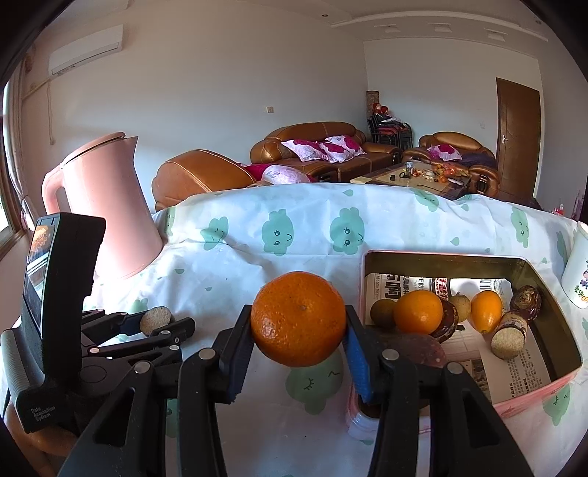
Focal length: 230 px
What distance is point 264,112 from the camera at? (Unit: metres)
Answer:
2.385
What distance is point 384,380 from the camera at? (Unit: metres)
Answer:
0.064
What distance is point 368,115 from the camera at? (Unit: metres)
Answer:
3.626
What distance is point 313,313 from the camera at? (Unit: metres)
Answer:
0.097
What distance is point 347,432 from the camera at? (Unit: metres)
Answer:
0.107
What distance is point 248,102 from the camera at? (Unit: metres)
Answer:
2.176
